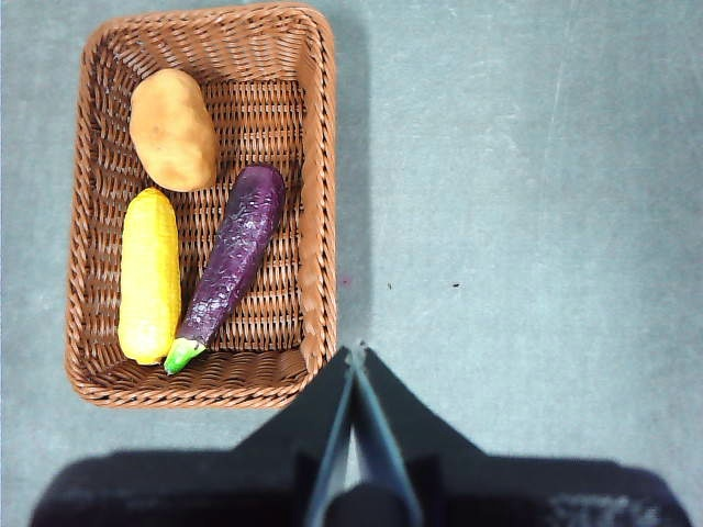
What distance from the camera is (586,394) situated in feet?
1.243

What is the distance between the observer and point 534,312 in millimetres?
389

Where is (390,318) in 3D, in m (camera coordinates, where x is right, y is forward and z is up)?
(0.024, 0.397, -0.046)

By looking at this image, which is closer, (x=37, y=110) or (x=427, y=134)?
(x=427, y=134)

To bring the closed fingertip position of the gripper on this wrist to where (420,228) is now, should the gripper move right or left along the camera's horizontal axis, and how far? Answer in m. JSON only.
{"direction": "right", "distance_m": 0.049}

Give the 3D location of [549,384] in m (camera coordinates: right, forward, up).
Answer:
(0.145, 0.382, -0.095)

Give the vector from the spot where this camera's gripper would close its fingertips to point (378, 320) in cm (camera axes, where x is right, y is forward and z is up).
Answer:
(1.5, 26.4, -2.1)

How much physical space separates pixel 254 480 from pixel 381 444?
0.134 feet

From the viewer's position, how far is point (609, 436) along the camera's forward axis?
14.71 inches

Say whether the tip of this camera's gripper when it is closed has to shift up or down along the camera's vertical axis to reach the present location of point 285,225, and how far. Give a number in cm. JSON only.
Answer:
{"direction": "up", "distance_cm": 5.5}

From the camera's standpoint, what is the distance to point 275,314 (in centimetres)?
39.8

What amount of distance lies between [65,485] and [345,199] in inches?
14.49

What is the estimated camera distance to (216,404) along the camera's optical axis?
33.5 cm

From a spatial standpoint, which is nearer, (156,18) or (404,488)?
(404,488)

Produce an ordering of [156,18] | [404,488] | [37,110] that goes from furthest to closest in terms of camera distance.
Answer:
[37,110] → [156,18] → [404,488]

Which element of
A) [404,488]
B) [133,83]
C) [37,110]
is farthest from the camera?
[37,110]

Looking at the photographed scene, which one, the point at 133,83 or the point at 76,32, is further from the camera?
the point at 76,32

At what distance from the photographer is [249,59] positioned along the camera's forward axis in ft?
1.302

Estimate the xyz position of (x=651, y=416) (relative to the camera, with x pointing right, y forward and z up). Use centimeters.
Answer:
(21.9, 37.3, -11.6)

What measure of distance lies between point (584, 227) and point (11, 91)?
51.4 centimetres

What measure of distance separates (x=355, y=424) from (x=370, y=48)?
38.1 centimetres

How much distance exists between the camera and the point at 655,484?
55 mm

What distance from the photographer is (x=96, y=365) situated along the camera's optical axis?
362mm

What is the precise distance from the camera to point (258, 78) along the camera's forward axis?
1.363 feet

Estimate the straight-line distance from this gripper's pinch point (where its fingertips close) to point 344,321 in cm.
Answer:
26.7

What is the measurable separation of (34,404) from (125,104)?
0.850 feet

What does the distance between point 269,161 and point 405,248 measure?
0.133 metres
